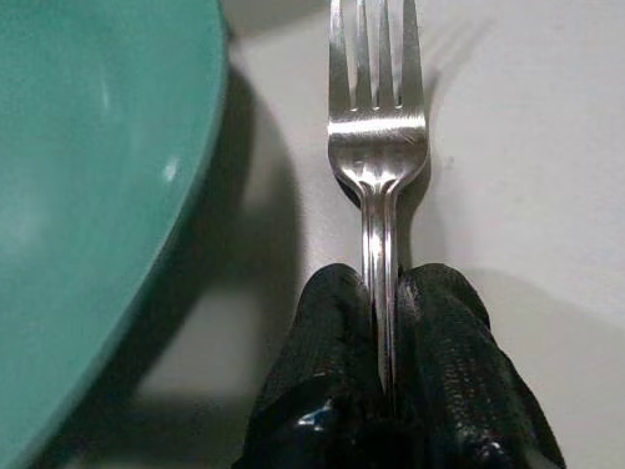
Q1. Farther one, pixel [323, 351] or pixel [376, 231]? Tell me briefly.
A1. Pixel [376, 231], by depth.

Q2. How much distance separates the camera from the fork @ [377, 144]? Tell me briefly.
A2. 115 millimetres, roughly.

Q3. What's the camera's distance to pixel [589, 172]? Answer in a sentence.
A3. I'd estimate 108 millimetres.

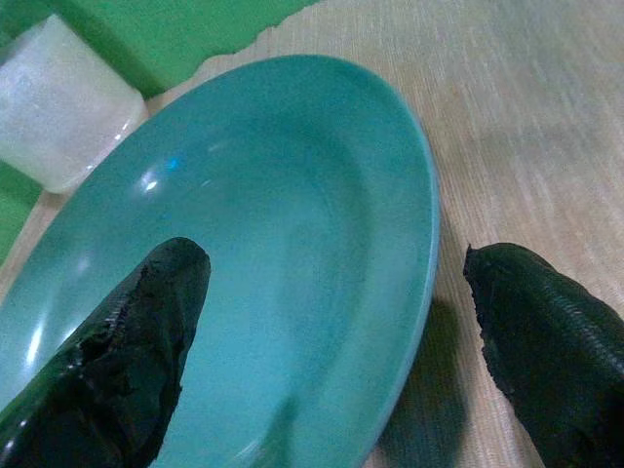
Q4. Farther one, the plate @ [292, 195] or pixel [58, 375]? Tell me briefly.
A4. The plate @ [292, 195], by depth.

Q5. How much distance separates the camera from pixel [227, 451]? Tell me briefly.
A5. 125 millimetres, roughly.

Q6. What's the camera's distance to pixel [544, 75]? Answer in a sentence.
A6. I'd estimate 156 millimetres.

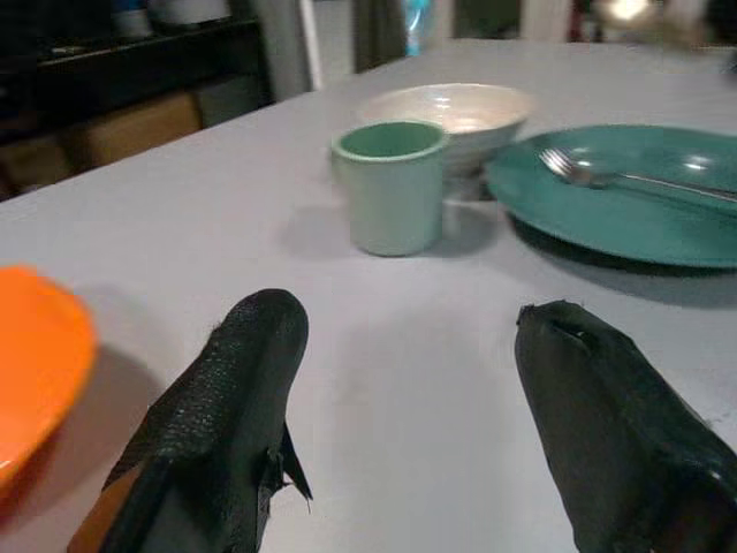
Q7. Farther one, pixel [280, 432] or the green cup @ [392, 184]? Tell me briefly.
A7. The green cup @ [392, 184], by depth.

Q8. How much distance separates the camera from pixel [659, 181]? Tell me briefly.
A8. 376 millimetres, roughly.

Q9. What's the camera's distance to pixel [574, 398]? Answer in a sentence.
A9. I'd estimate 78 millimetres.

